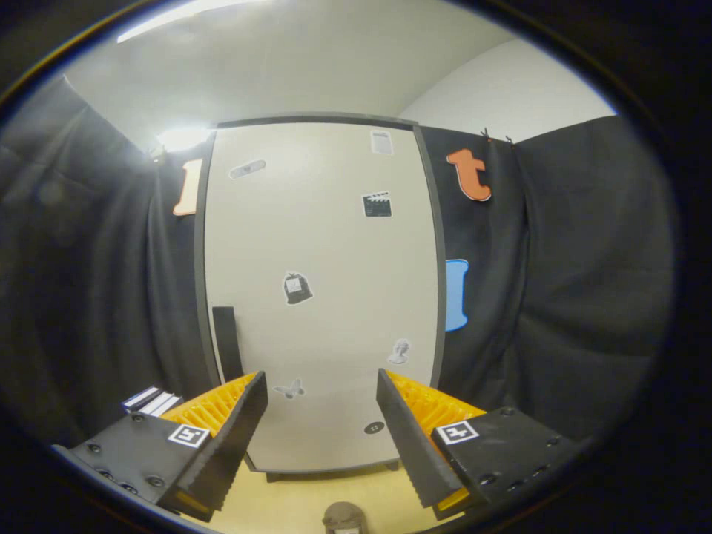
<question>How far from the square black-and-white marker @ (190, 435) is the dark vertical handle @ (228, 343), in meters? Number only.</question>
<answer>0.256</answer>
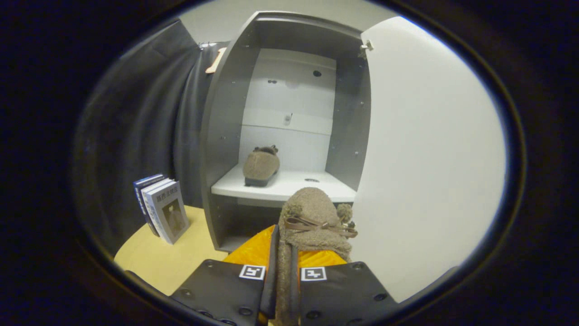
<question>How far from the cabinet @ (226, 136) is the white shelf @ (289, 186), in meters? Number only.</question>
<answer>0.223</answer>
